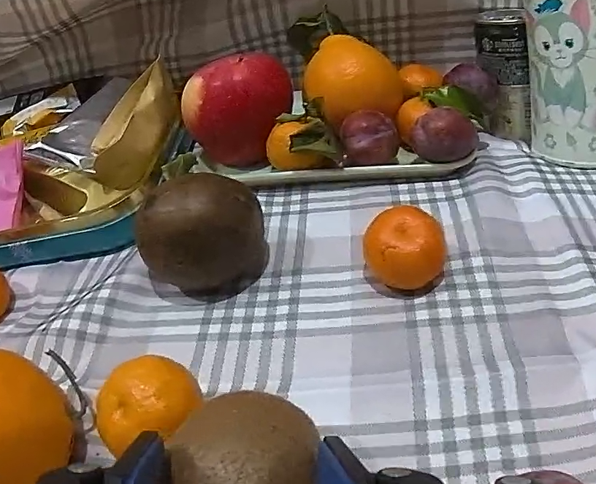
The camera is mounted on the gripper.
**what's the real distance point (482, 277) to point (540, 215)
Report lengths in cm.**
approximately 6.7 centimeters

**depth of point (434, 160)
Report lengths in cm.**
approximately 32.5 centimeters

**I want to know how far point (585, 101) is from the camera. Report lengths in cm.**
approximately 30.5 centimeters

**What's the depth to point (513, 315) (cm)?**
approximately 23.9 centimeters

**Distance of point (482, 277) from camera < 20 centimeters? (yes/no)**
no

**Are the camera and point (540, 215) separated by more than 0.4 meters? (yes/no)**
no

